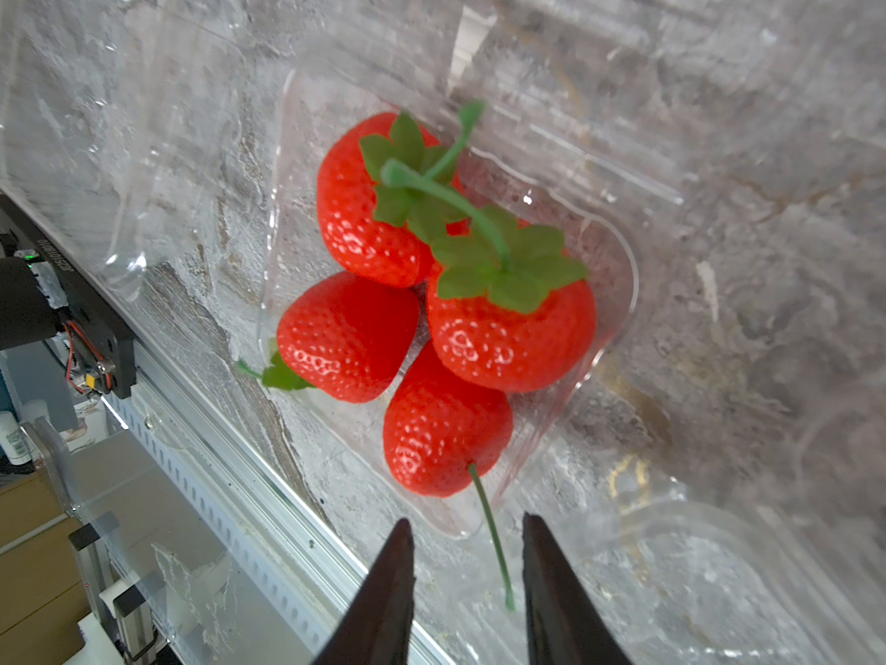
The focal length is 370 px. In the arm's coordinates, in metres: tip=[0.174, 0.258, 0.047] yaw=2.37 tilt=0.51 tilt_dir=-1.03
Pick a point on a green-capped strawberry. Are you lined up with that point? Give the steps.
Green-capped strawberry: pixel (366, 211)
Going straight down, the gripper lands at: (529, 451)
Error right in the picture: about -0.029 m
Error up in the picture: about 0.074 m
Picture right, in the arm's axes = (cos(yaw), sin(yaw)) = (cos(2.37), sin(2.37)) = (-0.717, 0.697)
Picture up, in the arm's axes = (-sin(yaw), cos(yaw)) = (-0.697, -0.717)
Move = error right * picture right + error up * picture up = -0.029 * (-0.717, 0.697) + 0.074 * (-0.697, -0.717) = (-0.031, -0.073) m
New position = tip + move = (0.174, 0.258) + (-0.031, -0.073) = (0.143, 0.185) m
Distance to move = sqrt((-0.031)^2 + (-0.073)^2) = 0.079 m
Lined up (within 0.02 m)? 0.079 >= 0.02, so no
